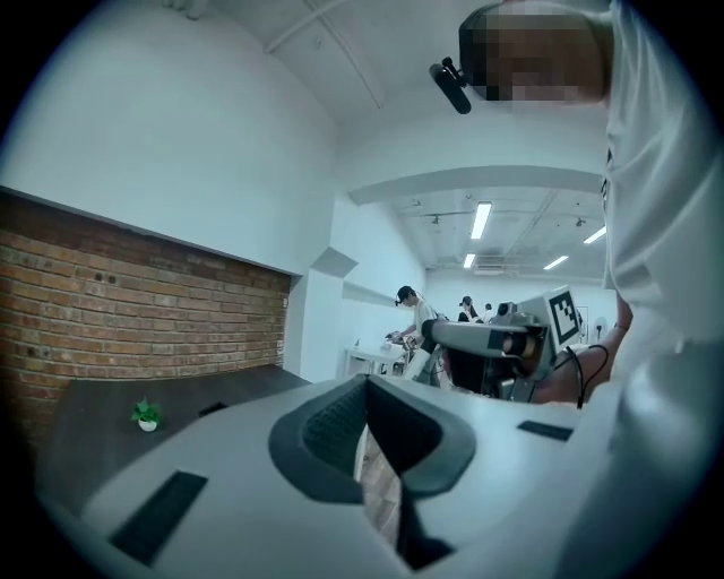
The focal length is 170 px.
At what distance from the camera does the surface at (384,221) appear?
The surface at (384,221) has a depth from the camera of 249.9 centimeters.
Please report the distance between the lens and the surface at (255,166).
Looking through the camera, the surface at (255,166) is about 78.3 centimeters away.
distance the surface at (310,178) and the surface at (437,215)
The distance from the surface at (310,178) to the surface at (437,215) is 240.4 centimeters.
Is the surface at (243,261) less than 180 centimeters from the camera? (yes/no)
yes
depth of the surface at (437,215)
The depth of the surface at (437,215) is 277.7 centimeters.
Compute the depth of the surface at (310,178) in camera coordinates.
The surface at (310,178) lies at roughly 118.7 centimeters from the camera.
